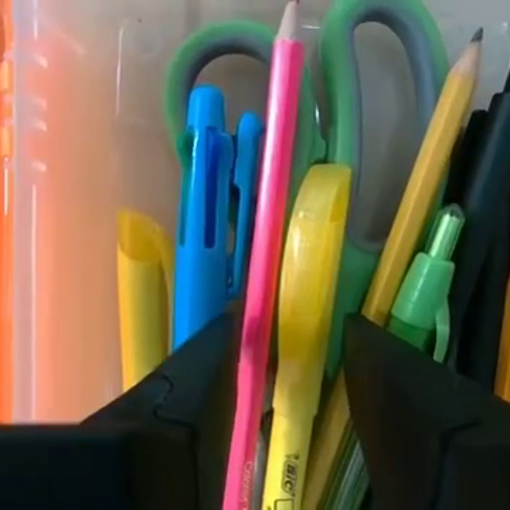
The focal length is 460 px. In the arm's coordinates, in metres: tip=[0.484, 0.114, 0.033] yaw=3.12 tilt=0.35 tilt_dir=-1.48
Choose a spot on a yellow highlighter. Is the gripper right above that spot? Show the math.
Yellow highlighter: at (310, 269)
Where the gripper would land: (297, 339)
Offset right in the image ~ 0.003 m
Offset up in the image ~ 0.017 m
Image right, in the arm's axes = (cos(yaw), sin(yaw)) = (cos(3.12), sin(3.12)) = (-1.000, 0.022)
Image up, in the arm's axes = (-sin(yaw), cos(yaw)) = (-0.022, -1.000)
Move = offset right * image right + offset up * image up = 0.003 * (-1.000, 0.022) + 0.017 * (-0.022, -1.000) = (-0.003, -0.017) m
Goal = tip + move = (0.484, 0.114) + (-0.003, -0.017) = (0.481, 0.097) m
Distance to move = sqrt((-0.003)**2 + (-0.017)**2) = 0.017 m
Lined up (within 0.02 m)? 0.017 < 0.02, so yes
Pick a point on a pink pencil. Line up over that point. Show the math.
Pink pencil: at (267, 242)
Where the gripper would land: (297, 339)
Offset right in the image ~ -0.007 m
Offset up in the image ~ 0.023 m
Image right, in the arm's axes = (cos(yaw), sin(yaw)) = (cos(3.12), sin(3.12)) = (-1.000, 0.022)
Image up, in the arm's axes = (-sin(yaw), cos(yaw)) = (-0.022, -1.000)
Move = offset right * image right + offset up * image up = -0.007 * (-1.000, 0.022) + 0.023 * (-0.022, -1.000) = (0.006, -0.023) m
Goal = tip + move = (0.484, 0.114) + (0.006, -0.023) = (0.490, 0.091) m
Distance to move = sqrt(0.006**2 + (-0.023)**2) = 0.024 m
Lined up before the move (within 0.02 m)? 0.024 >= 0.02, so no
